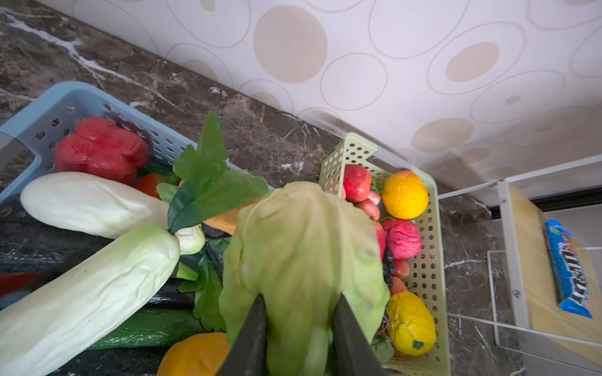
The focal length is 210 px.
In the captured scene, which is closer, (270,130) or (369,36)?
(369,36)

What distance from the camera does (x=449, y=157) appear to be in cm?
48.0

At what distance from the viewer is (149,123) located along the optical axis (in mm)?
198

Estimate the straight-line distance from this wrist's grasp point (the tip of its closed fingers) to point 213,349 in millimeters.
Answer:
119

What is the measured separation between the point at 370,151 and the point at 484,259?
474 millimetres

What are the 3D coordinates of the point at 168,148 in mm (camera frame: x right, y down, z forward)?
(-141, -41, 228)

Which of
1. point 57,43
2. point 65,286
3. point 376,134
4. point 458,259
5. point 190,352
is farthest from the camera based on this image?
point 458,259

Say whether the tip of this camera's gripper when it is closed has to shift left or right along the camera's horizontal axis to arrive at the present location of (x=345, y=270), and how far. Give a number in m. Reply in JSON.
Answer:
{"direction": "right", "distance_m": 0.019}

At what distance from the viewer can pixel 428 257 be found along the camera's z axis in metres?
0.354

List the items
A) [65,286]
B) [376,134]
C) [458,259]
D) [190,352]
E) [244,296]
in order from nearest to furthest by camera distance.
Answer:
[244,296]
[65,286]
[190,352]
[376,134]
[458,259]

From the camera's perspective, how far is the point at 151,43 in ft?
1.008

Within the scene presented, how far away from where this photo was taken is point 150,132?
0.211 meters

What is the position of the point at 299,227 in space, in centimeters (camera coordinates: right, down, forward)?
(0.1, 1.5, 8.8)

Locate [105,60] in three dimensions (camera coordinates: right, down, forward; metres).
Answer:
(-0.253, -0.157, 0.275)

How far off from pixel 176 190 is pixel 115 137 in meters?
0.079

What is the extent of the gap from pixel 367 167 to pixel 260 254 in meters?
0.335

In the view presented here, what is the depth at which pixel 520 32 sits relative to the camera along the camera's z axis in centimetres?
24.9

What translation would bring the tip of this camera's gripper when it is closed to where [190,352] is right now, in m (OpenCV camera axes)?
(-0.083, 0.069, 0.070)

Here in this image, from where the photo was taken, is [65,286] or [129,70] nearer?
[65,286]

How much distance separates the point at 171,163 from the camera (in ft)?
0.828

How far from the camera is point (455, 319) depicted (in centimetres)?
43.7

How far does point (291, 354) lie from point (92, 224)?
183 mm

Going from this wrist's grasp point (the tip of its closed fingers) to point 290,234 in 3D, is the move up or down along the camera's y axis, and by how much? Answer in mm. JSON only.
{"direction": "up", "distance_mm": 33}

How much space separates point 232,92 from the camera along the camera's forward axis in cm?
34.6

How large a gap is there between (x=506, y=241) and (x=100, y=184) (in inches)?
18.99

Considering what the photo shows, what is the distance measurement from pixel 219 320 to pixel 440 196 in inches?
17.37

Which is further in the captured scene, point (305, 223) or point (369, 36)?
point (369, 36)
